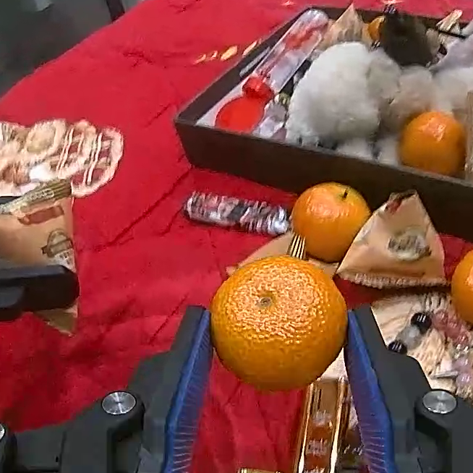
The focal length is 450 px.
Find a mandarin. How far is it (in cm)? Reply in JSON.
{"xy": [279, 321], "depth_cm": 10.8}
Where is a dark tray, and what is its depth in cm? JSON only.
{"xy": [431, 187], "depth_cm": 21.8}
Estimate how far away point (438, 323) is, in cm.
19.6
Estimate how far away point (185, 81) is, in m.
0.42
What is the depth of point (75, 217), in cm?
29.8
